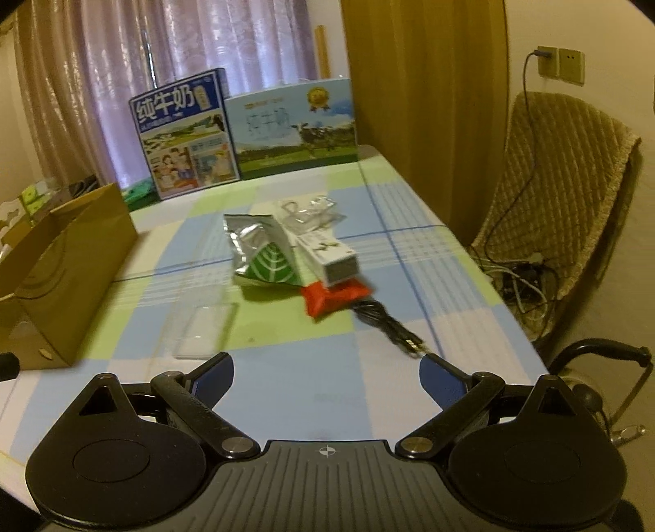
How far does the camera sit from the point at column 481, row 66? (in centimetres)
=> 63.6cm.
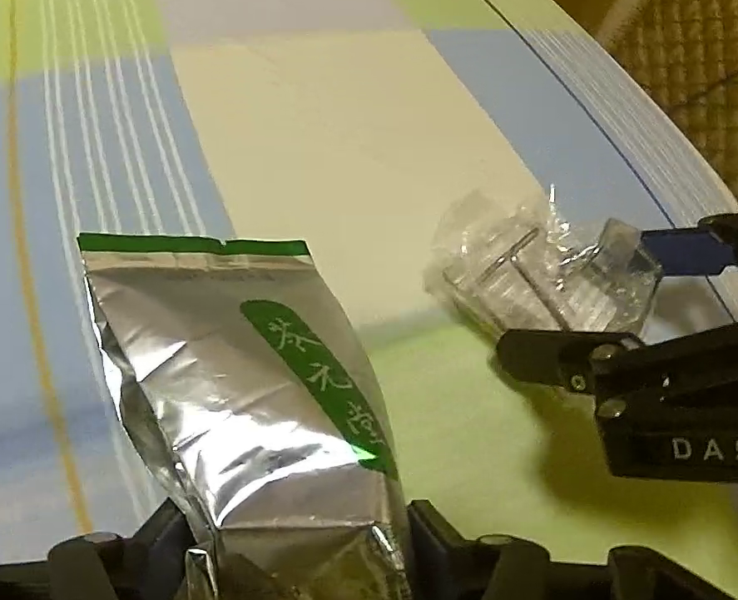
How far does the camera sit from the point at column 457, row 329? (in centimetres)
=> 21.9cm.
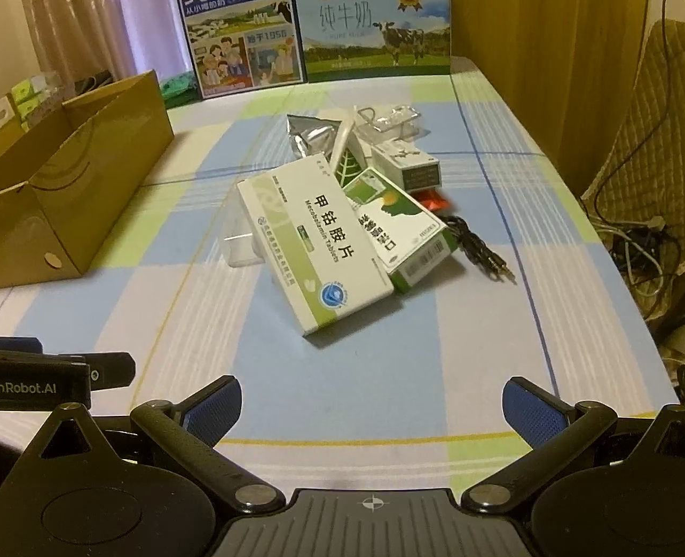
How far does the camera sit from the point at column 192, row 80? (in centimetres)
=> 70.4cm.
